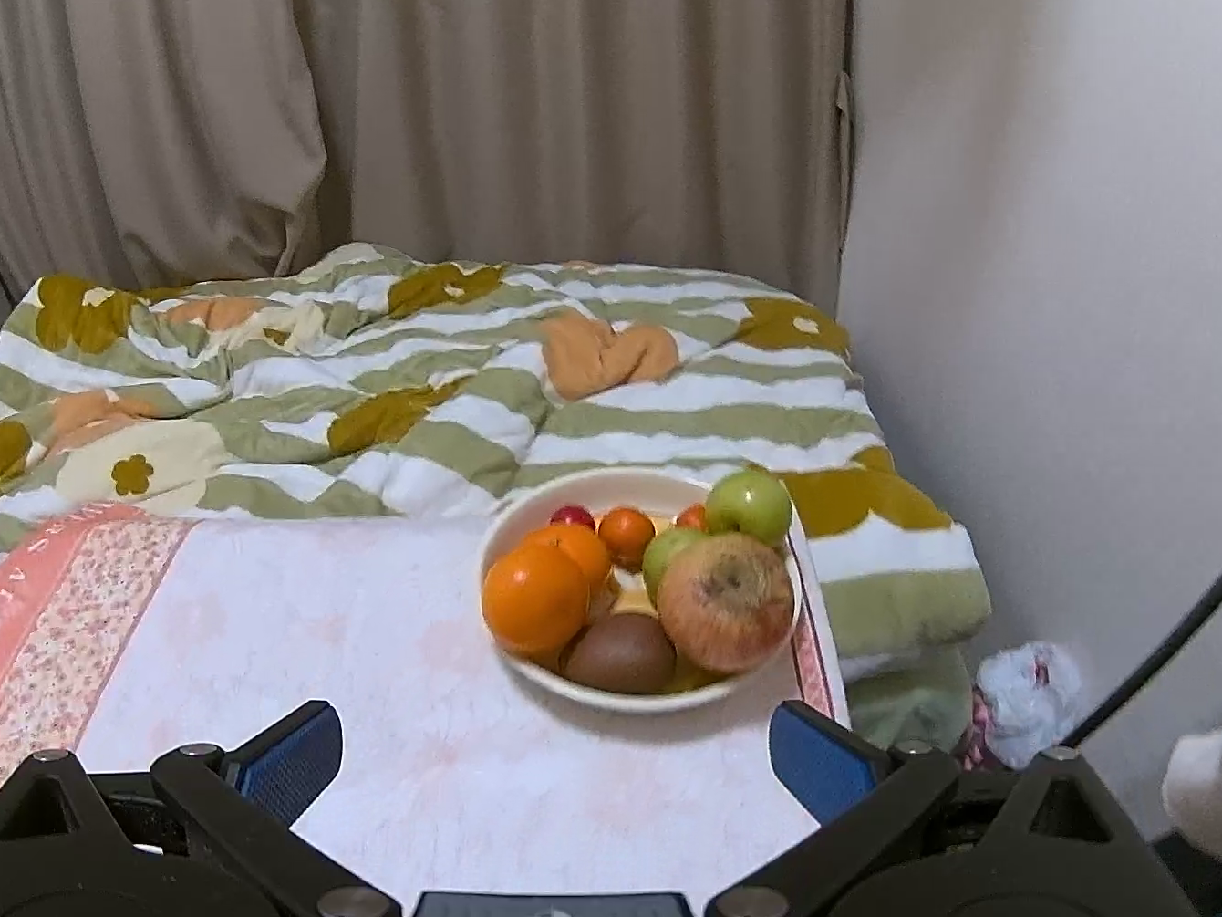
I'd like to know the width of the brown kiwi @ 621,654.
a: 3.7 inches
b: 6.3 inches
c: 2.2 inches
c
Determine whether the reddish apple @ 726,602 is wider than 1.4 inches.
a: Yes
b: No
a
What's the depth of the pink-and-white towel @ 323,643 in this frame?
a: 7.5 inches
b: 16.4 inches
b
